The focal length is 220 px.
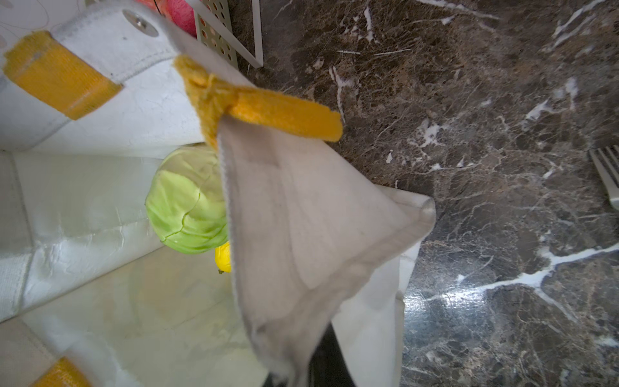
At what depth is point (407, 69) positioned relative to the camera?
24.6cm

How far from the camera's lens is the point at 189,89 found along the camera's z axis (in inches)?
2.66

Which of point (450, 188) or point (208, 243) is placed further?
point (450, 188)

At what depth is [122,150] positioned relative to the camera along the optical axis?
0.612ft

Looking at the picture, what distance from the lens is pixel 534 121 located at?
206 millimetres

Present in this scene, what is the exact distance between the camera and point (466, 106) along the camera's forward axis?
0.226 metres

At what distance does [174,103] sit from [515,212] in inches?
12.11

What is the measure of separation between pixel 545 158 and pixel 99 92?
35.5cm

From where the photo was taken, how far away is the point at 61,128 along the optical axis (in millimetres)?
142

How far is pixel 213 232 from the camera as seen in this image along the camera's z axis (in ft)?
0.617

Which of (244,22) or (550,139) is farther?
(244,22)

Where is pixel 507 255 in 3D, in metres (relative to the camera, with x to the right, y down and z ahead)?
(0.196, 0.059, 0.214)

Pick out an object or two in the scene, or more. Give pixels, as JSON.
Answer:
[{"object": "fork", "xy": [608, 174]}]

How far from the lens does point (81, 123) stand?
14.3cm

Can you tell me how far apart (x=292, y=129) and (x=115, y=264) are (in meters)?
0.255

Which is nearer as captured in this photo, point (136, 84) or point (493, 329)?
point (136, 84)

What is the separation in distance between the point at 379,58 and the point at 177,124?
0.230m

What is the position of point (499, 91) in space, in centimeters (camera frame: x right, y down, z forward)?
(19.1, -9.4, 21.6)
